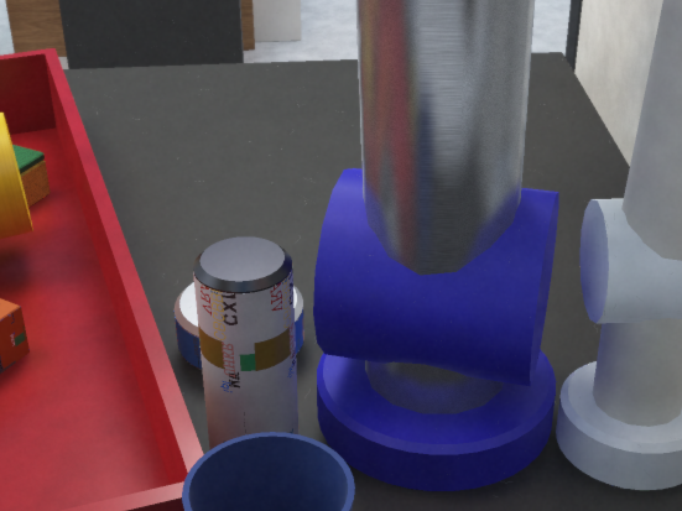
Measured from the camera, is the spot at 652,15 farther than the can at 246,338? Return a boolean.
True

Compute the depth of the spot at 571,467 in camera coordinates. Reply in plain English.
Roughly 26.3 inches.

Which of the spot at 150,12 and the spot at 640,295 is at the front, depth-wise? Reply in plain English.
Looks like the spot at 640,295.

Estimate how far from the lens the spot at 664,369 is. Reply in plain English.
Roughly 24.6 inches.

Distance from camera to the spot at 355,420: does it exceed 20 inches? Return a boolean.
True

